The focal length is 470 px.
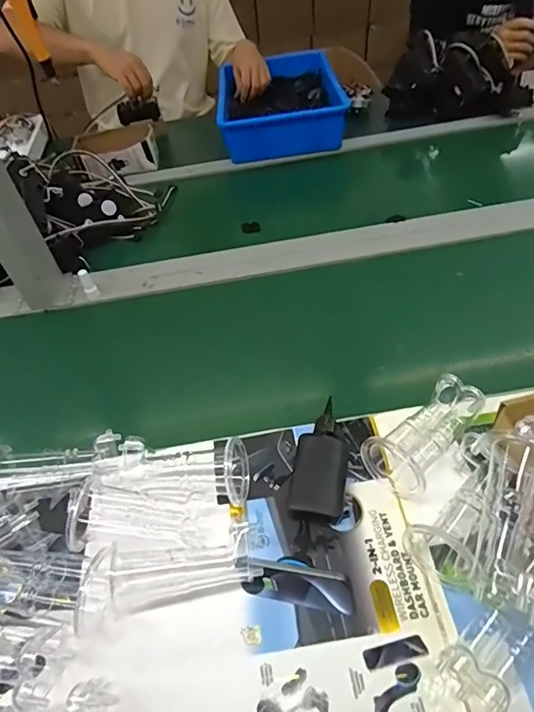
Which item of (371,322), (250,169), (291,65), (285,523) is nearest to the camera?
(285,523)

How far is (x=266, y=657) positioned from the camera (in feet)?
1.30

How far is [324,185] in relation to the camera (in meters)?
1.15

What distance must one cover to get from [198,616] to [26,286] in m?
0.61

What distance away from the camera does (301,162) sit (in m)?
1.09

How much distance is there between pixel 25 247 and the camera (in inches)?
29.70

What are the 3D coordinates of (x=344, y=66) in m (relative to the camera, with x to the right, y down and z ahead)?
(0.283, -1.059, 1.705)

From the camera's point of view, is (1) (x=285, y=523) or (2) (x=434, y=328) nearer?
(1) (x=285, y=523)

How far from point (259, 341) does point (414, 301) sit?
0.31 m

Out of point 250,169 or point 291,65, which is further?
point 291,65

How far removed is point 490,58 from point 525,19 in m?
0.15

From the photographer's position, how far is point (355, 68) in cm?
170.1

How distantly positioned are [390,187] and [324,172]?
173 millimetres

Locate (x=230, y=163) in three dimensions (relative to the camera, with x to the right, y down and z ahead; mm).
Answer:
(-80, -429, 1038)

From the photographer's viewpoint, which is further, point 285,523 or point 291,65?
point 291,65

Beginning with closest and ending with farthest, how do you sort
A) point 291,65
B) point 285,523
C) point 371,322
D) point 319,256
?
point 285,523 < point 319,256 < point 371,322 < point 291,65

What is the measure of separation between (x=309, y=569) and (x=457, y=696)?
0.482ft

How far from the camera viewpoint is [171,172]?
1035 millimetres

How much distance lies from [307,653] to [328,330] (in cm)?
63.5

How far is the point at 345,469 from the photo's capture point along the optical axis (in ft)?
1.62

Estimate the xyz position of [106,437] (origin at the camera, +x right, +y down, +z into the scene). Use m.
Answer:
(-0.176, 0.089, 0.511)

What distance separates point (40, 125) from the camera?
118.8 centimetres

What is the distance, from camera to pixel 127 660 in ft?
1.32
